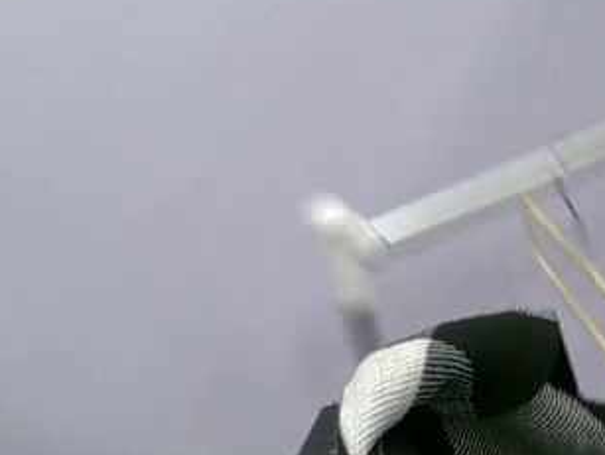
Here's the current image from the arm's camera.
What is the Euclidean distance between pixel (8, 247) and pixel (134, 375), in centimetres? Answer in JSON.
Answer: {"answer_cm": 14.9}
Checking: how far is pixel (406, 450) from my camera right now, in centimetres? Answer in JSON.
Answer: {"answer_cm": 11.0}
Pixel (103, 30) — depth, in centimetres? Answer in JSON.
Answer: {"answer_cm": 62.6}
